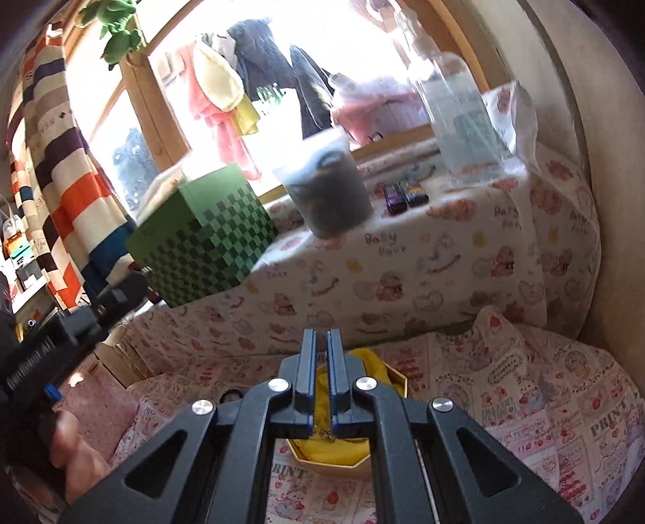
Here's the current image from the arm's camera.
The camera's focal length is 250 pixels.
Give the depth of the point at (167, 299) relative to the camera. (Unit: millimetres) about 330 mm
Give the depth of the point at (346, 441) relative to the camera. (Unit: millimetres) about 186 mm
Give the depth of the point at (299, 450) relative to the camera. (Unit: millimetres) about 178 mm
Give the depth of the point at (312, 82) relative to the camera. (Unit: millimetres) about 478 mm
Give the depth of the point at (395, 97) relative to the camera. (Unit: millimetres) about 305 mm
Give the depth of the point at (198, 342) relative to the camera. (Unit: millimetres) about 419 mm
